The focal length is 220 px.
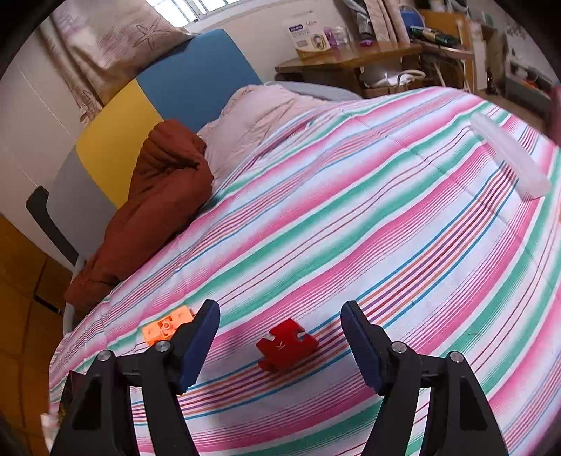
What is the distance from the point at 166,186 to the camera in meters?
0.281

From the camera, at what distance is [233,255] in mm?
236

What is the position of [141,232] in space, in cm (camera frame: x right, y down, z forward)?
(-20.4, -2.0, 27.5)

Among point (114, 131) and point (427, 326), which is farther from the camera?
point (114, 131)

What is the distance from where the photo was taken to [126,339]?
23.6 centimetres

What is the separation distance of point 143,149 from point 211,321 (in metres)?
0.463

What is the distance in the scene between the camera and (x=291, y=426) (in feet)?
0.396

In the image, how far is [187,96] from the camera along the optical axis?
0.575 m

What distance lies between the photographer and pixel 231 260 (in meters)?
0.232

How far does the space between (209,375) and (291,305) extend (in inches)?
4.13

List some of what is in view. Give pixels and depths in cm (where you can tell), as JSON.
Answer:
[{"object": "orange block", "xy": [168, 326], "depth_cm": 18.5}, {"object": "white tube", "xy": [508, 158]}]

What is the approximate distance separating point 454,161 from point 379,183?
10.9 cm

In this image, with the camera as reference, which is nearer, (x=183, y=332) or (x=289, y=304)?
(x=183, y=332)

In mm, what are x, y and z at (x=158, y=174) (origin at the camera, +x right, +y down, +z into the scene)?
(-248, -146, 377)

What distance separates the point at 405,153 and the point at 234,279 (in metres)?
0.248

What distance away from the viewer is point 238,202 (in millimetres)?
276

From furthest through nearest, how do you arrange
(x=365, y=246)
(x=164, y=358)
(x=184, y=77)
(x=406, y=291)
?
(x=184, y=77) → (x=365, y=246) → (x=406, y=291) → (x=164, y=358)

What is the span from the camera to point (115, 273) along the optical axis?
11.74 inches
